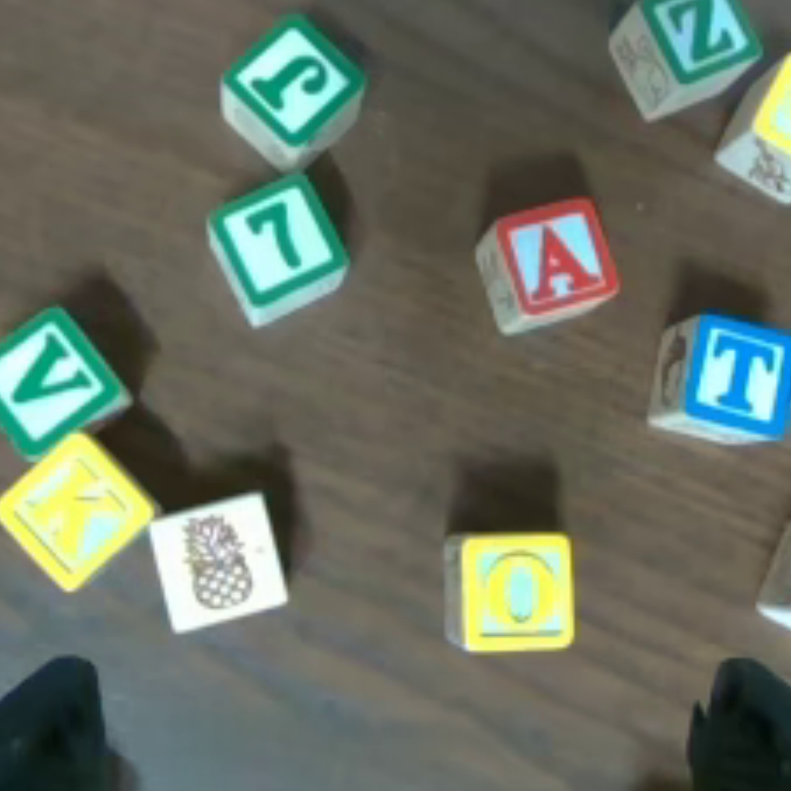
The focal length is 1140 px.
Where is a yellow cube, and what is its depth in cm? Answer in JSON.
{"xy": [78, 509], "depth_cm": 29.2}
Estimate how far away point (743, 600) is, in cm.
34.0
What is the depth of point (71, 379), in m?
0.297
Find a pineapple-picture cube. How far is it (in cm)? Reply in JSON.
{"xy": [211, 544], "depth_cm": 29.4}
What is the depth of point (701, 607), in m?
0.338
